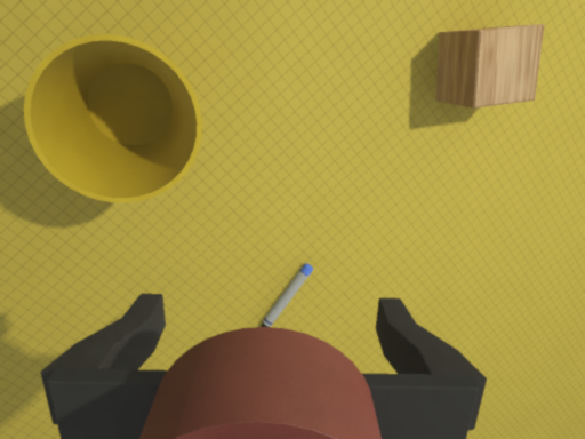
what depth is the spot at <98, 45> at 23.7 cm
Looking at this photo, would you say the block at <489, 65> is nearer to the camera than the pen at <287, 295>? Yep
Camera distance of the cup at <112, 118>? 31.9 cm
How far apart, point to point, are the block at <489, 65> and the spot at <135, 134>? 26.6 cm
What depth would a depth sensor at the camera report for the spot at <55, 329>? 37.0 cm
Let me check the distance from the cup at <112, 118> to the spot at <550, 197>. 41.9 cm
The pen at <287, 295> from the spot at <338, 172>, distance? 12.2 cm
